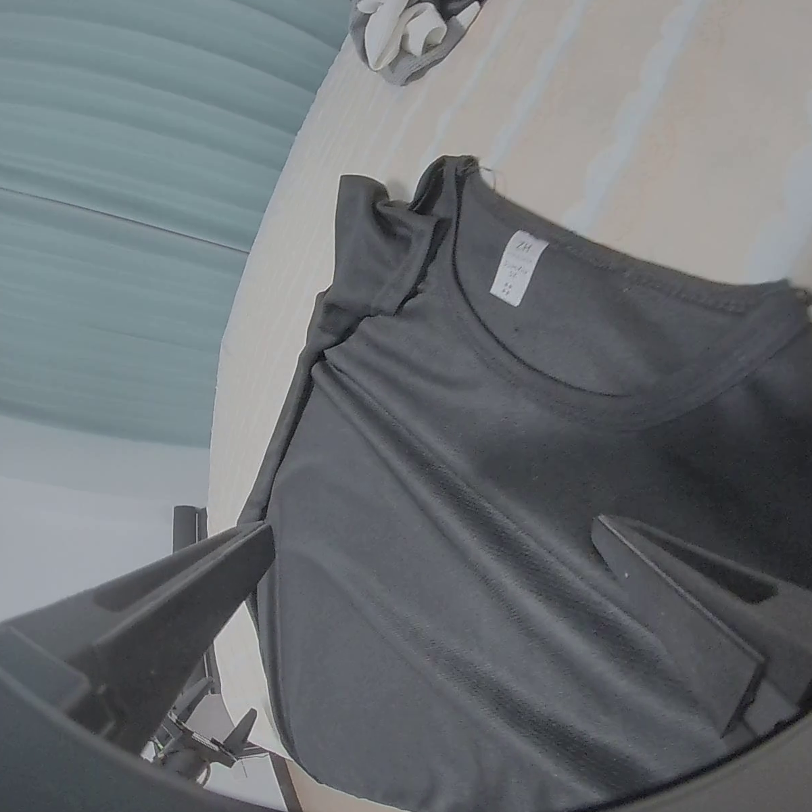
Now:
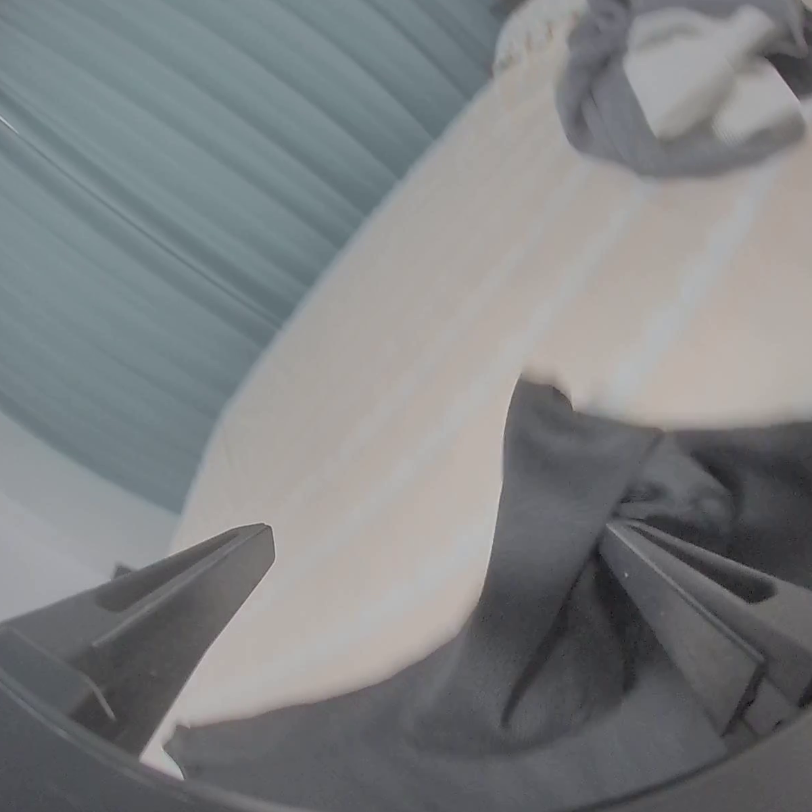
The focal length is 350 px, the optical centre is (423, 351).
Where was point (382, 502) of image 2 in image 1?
[303, 306]
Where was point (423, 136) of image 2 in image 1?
[327, 51]
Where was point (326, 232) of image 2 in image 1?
[268, 162]
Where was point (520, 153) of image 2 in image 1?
[367, 73]
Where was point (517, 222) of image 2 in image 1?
[355, 129]
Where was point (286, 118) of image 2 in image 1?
[202, 74]
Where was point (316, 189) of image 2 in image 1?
[248, 127]
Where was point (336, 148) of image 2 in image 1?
[254, 85]
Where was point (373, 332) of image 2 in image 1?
[298, 225]
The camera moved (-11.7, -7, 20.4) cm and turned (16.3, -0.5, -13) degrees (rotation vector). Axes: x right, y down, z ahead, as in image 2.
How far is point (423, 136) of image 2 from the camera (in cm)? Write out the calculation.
In image 1: (327, 51)
Lens distortion: too large to triangulate
Depth by eye: about 119.4 cm
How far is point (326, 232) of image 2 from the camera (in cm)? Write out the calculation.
In image 1: (268, 162)
Lens distortion: too large to triangulate
Depth by eye: about 130.9 cm
